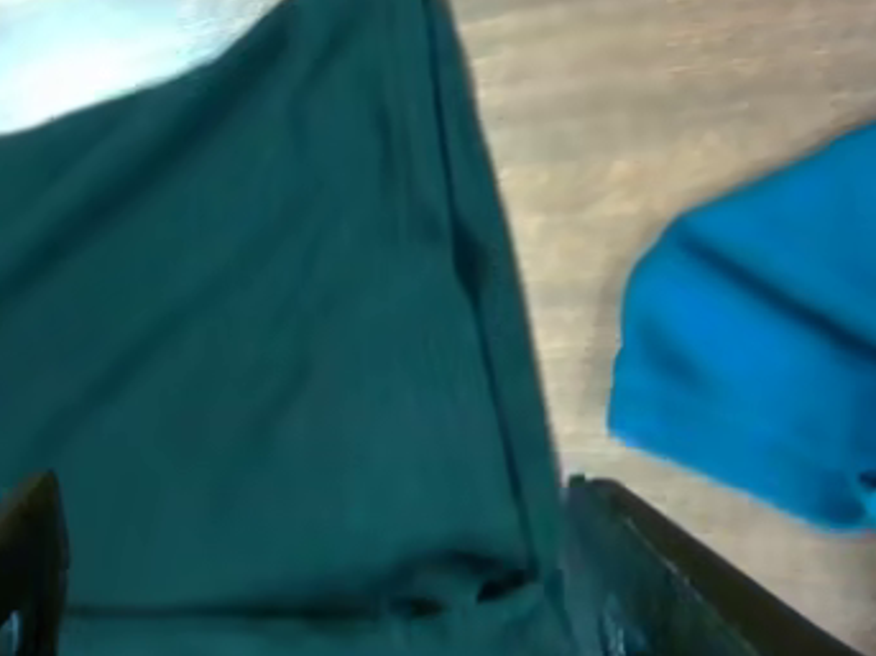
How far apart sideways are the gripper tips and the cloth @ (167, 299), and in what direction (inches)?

left: 2.7 inches

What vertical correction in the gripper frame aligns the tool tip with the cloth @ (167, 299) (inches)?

down: 4.1 inches

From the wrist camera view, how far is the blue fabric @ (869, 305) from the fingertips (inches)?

8.2 inches

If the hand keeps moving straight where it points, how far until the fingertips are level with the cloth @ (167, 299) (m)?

0.224 metres

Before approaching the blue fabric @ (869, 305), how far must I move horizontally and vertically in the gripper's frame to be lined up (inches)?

right: 6.0 inches, then down: 2.0 inches

